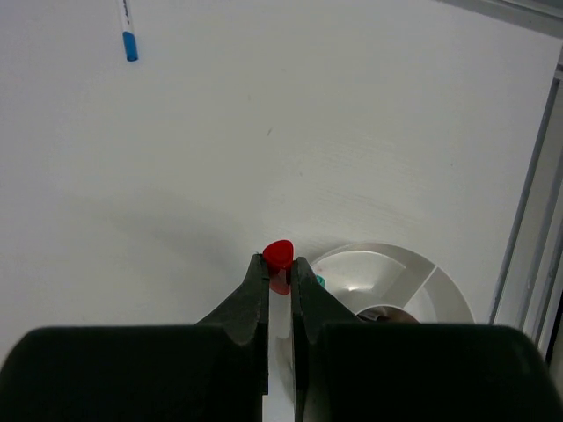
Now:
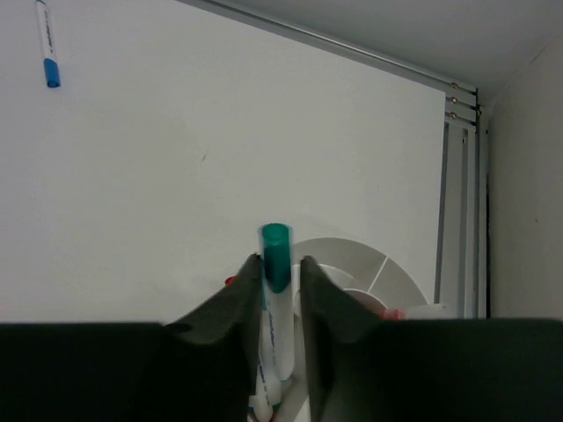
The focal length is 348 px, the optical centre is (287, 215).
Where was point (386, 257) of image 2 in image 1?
[435, 266]
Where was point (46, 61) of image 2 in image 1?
[124, 34]
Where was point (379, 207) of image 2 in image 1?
[449, 191]
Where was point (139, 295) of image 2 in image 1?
[209, 266]
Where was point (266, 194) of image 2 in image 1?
[328, 173]
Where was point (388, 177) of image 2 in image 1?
[465, 155]
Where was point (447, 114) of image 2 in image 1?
[559, 68]
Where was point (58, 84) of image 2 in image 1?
[136, 58]
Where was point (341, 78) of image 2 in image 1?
[426, 30]
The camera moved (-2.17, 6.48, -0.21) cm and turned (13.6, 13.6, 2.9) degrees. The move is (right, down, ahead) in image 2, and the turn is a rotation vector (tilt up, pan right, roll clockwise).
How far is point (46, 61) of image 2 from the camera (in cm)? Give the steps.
Match in image 1: (124, 34)
Lens distortion: small
Corrected for the turn = (124, 34) rotated by (-13.6, -13.6, -2.9) degrees = (23, 121)
Parallax in y = 121 - 61 = 60 px
Pixels from centre = 121 - 215 = -94 px
Depth = (focal length * move down - pixels from centre * move ahead) / parallax = (348 * 6.48 - (-94) * (-0.21)) / 60 = (2255.04 - 19.74) / 60 = 2235.3 / 60 = 37.3 cm
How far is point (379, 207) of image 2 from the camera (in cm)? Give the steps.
Match in image 1: (449, 191)
Lens distortion: small
Corrected for the turn = (449, 191) rotated by (-13.6, -13.6, -2.9) degrees = (358, 268)
Parallax in y = 268 - 207 = 61 px
Pixels from centre = 268 - 215 = 53 px
Depth = (focal length * move down - pixels from centre * move ahead) / parallax = (348 * 6.48 - 53 * (-0.21)) / 61 = (2255.04 - (-11.13)) / 61 = 2266.17 / 61 = 37.2 cm
